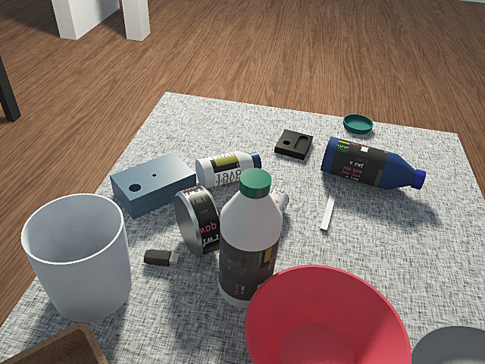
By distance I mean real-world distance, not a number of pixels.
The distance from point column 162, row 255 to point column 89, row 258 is 13.3 centimetres.
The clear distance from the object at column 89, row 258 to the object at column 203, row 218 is 7.3 centimetres.
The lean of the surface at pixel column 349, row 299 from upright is 36°.
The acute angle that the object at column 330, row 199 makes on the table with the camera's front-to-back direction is 17°.
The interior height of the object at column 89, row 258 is 10.5 centimetres.
